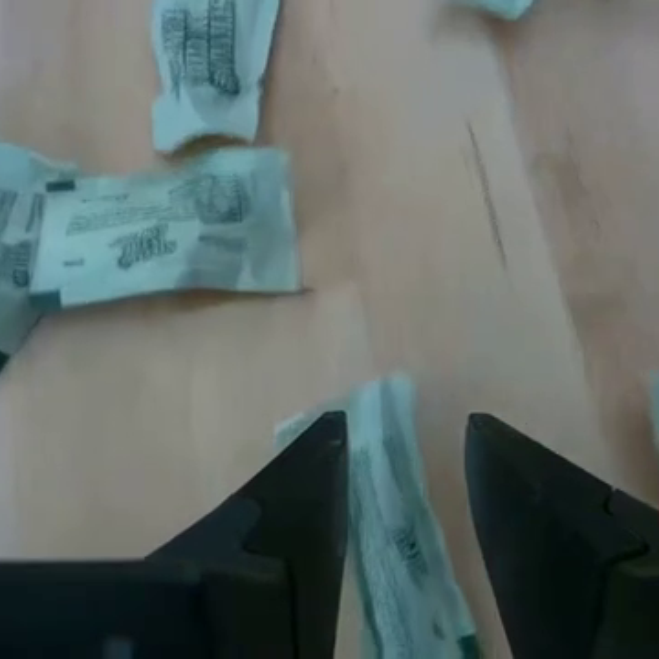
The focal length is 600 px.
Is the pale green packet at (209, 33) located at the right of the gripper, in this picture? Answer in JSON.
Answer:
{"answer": false}
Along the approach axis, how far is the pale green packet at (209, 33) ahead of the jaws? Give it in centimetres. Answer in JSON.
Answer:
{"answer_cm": 6.7}
